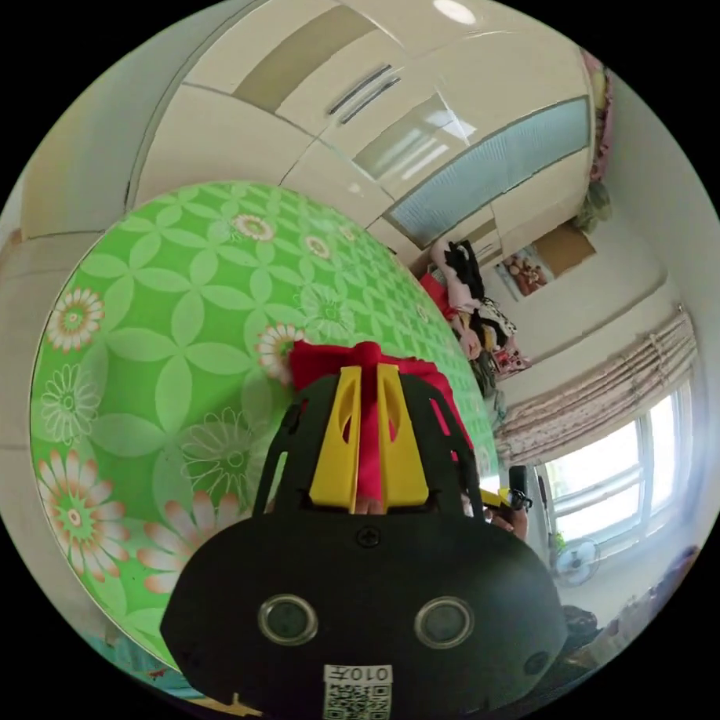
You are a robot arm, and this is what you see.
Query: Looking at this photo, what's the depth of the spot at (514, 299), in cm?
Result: Roughly 199.3 cm.
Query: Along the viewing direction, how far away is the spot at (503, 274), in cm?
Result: Roughly 203.2 cm.
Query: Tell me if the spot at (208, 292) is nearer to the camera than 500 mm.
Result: Yes.
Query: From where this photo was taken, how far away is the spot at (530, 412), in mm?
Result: Roughly 1719 mm.
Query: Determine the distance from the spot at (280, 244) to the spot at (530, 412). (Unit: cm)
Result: Roughly 236.8 cm.
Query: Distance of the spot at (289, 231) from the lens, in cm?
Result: Roughly 39.2 cm.
